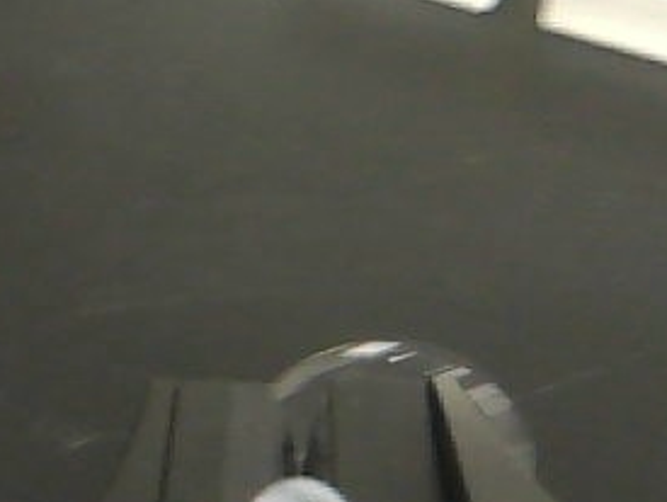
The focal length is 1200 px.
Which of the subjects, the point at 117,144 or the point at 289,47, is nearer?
the point at 117,144

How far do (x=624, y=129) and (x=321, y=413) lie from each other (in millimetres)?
540

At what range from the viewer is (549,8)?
67.8 centimetres

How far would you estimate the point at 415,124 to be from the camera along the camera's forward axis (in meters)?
0.616

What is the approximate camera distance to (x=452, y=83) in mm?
645

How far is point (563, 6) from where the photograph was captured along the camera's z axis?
67.1cm

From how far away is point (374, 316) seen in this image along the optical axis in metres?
0.515

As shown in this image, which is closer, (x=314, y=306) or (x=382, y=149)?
(x=314, y=306)

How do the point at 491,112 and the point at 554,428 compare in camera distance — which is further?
the point at 491,112

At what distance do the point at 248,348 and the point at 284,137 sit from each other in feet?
0.468

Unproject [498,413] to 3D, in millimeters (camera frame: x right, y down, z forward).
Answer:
(63, 62, 470)

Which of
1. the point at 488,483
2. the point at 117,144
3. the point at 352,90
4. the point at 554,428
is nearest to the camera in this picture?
the point at 488,483

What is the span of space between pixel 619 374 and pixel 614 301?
0.042m

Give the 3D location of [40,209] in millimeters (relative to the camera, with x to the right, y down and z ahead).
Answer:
(-135, -19, 550)

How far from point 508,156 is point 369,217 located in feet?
0.285

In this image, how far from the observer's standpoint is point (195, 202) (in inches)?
22.04

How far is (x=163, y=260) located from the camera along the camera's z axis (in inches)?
20.89

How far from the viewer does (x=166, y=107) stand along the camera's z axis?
0.613m

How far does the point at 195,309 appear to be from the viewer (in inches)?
20.08

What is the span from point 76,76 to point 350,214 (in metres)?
0.176

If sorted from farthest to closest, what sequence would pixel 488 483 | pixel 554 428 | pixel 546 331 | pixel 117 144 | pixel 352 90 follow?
1. pixel 352 90
2. pixel 117 144
3. pixel 546 331
4. pixel 554 428
5. pixel 488 483

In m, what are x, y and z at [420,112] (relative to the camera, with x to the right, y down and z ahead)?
(0.046, -0.072, 0.623)

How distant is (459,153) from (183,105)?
0.145m
